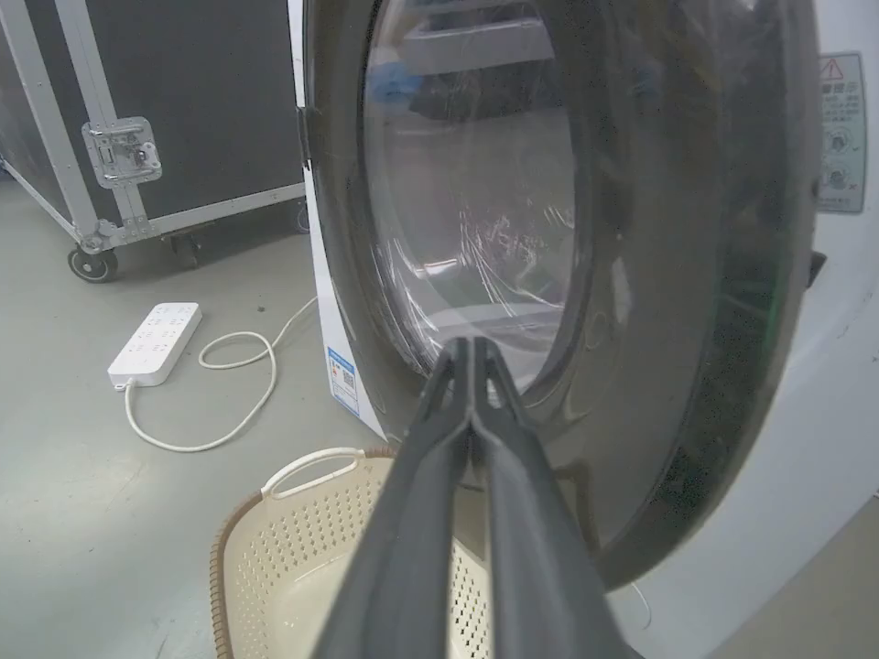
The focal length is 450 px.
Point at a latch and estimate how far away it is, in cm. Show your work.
Pixel: (122, 147)
Endpoints: (114, 122), (131, 184)
Apparent size = √((131 − 114)² + (184 − 122)²) = 64 px
True size ≈ 12.0 cm
Distance = focal length × true size ÷ apparent size = 450 × 12.0 ÷ 64 = 84.4 cm
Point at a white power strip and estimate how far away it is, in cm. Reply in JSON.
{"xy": [143, 364], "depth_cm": 80.6}
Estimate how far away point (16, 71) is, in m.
0.743
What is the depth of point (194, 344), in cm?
90.9
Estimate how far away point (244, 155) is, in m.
1.082
